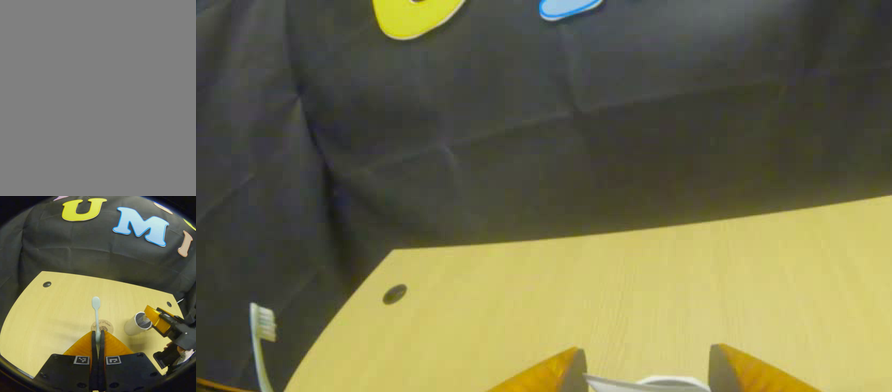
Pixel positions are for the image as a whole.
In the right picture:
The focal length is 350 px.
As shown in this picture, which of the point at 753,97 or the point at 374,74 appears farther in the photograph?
the point at 374,74

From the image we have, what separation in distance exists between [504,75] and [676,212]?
1.254 feet

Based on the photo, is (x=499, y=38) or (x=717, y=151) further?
(x=499, y=38)

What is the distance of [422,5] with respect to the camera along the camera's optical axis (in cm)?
53.3

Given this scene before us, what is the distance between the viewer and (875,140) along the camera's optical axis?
32.2 centimetres

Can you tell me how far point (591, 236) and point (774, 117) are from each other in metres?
0.346

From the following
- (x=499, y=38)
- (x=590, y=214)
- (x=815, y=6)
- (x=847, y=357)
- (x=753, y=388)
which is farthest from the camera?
(x=590, y=214)

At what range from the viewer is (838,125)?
34.5 cm

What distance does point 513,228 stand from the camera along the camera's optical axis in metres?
0.673

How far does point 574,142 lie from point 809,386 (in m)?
0.497

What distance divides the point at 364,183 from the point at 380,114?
22.3 centimetres

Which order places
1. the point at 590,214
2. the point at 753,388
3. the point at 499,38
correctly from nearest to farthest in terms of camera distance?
the point at 753,388
the point at 499,38
the point at 590,214

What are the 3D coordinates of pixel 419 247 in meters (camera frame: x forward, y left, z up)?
(0.832, 0.328, -0.140)

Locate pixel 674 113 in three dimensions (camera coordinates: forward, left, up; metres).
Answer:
(0.450, -0.181, 0.137)

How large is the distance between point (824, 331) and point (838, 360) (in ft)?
0.134

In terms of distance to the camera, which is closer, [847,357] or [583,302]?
[847,357]

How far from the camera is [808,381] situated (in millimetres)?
183

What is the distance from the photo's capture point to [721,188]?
467 mm

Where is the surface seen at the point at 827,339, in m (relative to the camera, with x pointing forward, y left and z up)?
(0.207, -0.251, -0.155)

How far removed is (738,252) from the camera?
374mm

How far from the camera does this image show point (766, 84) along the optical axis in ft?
1.223

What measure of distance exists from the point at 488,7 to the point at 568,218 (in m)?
0.444

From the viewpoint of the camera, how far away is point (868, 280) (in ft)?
0.766
